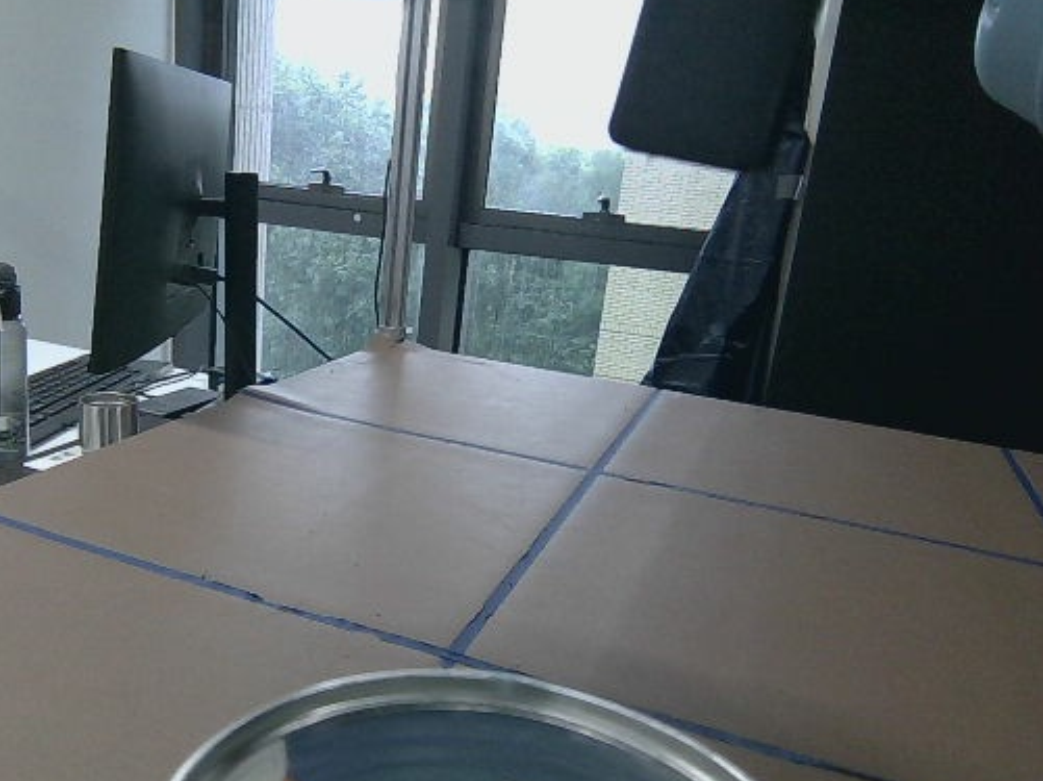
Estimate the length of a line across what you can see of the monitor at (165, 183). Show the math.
Actual span ≈ 31.4 cm
Endpoints: (153, 348), (174, 66)
Span in the image = sqrt((174 - 153)^2 + (348 - 66)^2) = 283 px
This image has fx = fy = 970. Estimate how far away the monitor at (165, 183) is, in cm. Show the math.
Distance = focal length * actual span / span in the image = 970 * 31.4 / 283 = 107.6 cm
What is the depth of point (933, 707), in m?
0.559
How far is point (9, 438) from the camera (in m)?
0.991
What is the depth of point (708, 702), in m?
0.545
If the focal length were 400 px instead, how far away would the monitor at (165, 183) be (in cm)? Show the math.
Distance = focal length * actual span / span in the image = 400 * 31.4 / 283 = 44.4 cm
